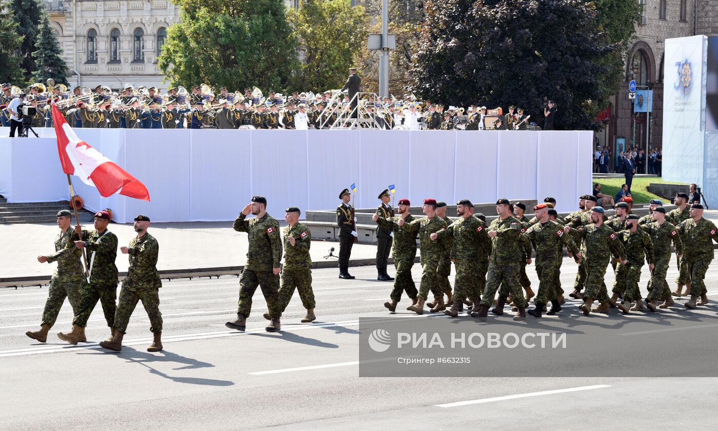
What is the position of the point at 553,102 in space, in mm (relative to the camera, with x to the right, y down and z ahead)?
(8740, -5090, 45719)

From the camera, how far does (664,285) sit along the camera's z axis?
1633 cm

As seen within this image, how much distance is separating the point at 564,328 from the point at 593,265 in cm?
171

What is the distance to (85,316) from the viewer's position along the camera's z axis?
12.8 metres

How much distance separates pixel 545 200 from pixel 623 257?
2.61 m

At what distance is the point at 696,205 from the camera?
17.2m

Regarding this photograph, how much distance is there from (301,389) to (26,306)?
7.85m

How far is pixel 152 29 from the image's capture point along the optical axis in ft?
240

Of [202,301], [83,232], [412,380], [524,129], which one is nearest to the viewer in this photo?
[412,380]

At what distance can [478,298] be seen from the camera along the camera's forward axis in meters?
15.2

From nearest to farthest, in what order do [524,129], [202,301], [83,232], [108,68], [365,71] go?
[83,232]
[202,301]
[524,129]
[365,71]
[108,68]

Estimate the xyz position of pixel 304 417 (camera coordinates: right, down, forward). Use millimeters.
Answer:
(-496, 1841, 9250)

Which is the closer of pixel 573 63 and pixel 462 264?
pixel 462 264

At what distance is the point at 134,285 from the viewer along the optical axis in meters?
12.5

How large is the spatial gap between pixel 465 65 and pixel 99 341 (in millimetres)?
35075

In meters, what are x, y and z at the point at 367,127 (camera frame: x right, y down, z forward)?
(0.30, -3.10, 35.97)

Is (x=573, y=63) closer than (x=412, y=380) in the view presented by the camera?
No

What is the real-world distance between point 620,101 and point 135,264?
201 feet

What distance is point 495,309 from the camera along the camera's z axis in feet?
50.6

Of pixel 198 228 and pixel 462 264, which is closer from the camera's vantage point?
pixel 462 264

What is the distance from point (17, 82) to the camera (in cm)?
6106

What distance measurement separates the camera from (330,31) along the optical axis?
59094 millimetres

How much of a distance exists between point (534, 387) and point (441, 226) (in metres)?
5.26
